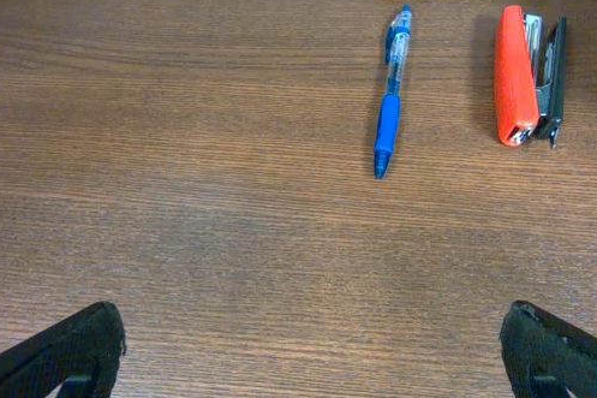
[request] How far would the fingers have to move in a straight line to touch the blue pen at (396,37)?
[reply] 225 mm
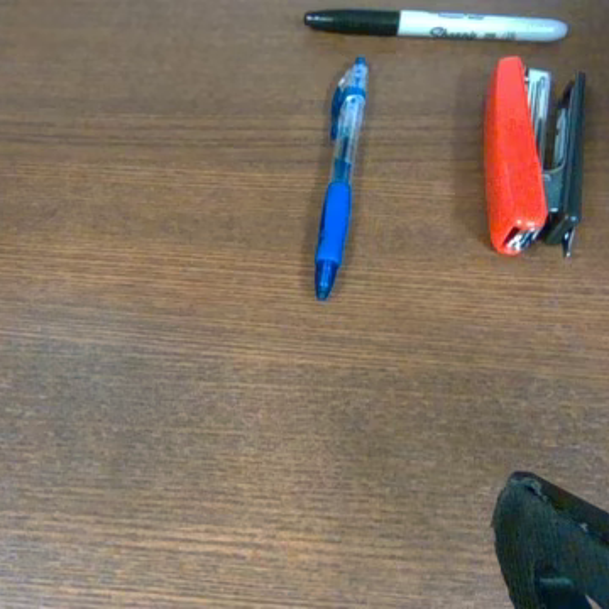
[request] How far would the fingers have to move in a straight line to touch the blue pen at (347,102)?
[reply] 225 mm
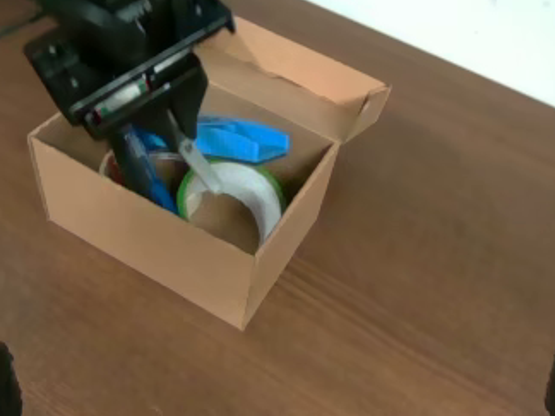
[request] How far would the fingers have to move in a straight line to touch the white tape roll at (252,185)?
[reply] 367 mm
